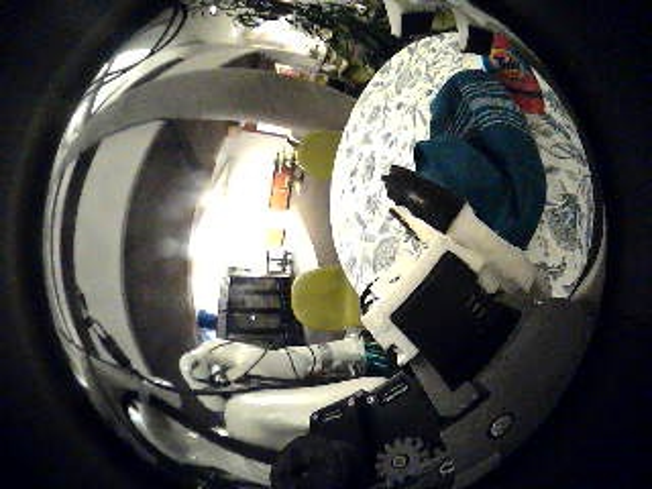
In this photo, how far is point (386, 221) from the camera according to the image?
1.342 feet

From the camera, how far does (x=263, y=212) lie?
15.060 feet

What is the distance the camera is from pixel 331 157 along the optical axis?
1288 millimetres

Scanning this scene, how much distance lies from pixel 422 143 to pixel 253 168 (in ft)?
16.876

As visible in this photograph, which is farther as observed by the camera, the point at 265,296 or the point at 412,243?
the point at 265,296

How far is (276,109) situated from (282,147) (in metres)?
3.874

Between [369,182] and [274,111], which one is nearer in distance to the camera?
[369,182]

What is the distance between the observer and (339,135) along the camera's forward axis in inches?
47.65

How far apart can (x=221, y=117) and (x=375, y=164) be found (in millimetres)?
1688

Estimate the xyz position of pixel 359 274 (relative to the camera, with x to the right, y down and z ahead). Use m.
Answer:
(0.118, 0.107, 0.502)

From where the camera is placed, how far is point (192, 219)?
86.06 inches

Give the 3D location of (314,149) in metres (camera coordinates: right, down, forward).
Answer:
(-0.080, -0.815, 1.256)

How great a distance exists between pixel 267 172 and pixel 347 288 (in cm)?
460.3

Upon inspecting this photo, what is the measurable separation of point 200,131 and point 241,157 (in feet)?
9.129

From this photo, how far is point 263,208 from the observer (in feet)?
15.022

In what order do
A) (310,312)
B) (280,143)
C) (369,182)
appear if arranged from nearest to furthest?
(369,182), (310,312), (280,143)

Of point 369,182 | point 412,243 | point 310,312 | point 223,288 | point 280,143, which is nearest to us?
point 412,243

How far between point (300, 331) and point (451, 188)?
4.270m

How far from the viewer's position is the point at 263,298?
3.726 m

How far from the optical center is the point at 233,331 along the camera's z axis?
303.5 cm

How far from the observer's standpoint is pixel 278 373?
0.335 metres

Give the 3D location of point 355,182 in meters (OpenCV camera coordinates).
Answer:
(0.120, -0.225, 0.562)

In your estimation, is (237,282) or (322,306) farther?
(237,282)
